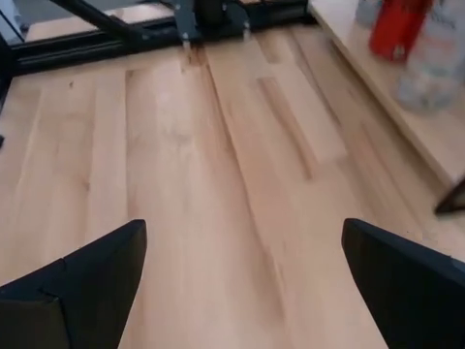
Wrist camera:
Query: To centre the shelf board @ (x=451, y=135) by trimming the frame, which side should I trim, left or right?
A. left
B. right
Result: A
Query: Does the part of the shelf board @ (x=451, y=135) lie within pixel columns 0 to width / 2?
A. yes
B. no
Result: B
